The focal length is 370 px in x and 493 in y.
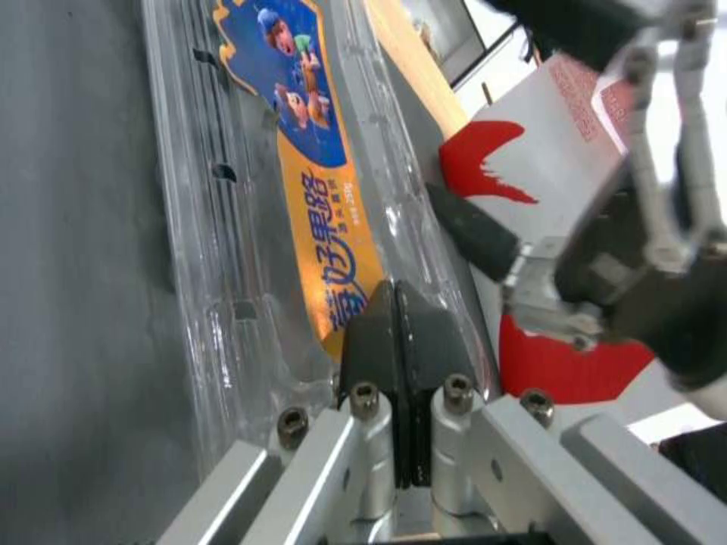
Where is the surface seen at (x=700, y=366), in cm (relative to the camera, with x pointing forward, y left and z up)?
(12.6, -11.6, -2.4)

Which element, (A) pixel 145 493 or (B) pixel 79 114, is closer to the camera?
(A) pixel 145 493

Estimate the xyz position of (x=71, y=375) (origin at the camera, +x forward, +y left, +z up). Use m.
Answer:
(0.090, 0.073, -0.019)

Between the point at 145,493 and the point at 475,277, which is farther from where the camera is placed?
the point at 475,277

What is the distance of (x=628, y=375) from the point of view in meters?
0.287

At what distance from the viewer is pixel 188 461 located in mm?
106

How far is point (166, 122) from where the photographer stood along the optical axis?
0.135 meters

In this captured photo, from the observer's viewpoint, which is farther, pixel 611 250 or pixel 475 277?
pixel 475 277

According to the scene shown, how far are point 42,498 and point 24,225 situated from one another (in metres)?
0.051

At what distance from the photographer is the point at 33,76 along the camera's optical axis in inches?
4.25

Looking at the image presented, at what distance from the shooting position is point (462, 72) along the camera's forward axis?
3.070m

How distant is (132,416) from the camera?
0.098 m

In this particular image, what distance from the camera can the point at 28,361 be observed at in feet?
0.278

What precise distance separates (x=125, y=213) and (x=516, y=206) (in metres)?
0.344

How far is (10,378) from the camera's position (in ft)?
0.267

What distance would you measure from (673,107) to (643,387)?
0.246 metres

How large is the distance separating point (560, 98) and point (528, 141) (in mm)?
42

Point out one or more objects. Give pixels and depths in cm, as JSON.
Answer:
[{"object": "red-and-white takeout bag", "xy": [530, 151], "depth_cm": 37.7}]
